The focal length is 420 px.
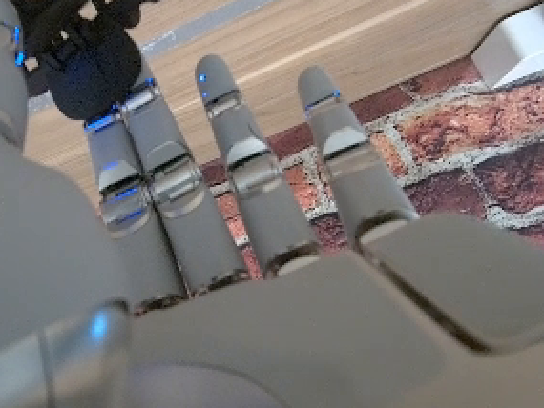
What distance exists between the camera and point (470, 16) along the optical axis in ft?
1.493

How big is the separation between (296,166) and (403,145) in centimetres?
11.1

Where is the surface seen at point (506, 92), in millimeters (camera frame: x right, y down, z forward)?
(241, -113, 537)

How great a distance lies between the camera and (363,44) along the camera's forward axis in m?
0.412

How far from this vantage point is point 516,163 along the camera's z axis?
500mm

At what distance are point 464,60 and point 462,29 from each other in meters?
0.076

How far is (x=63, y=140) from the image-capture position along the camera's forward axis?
33.5 centimetres

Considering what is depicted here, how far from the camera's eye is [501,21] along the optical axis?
490 mm

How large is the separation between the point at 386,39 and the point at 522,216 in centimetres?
20.3

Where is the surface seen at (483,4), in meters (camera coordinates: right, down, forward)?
(0.183, -0.168, 0.443)

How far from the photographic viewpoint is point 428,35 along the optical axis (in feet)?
1.485

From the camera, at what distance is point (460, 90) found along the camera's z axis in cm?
53.2

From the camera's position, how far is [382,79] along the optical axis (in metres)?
0.514

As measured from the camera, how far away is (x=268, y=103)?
1.455ft

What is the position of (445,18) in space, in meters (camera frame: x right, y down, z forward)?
(0.150, -0.157, 0.435)
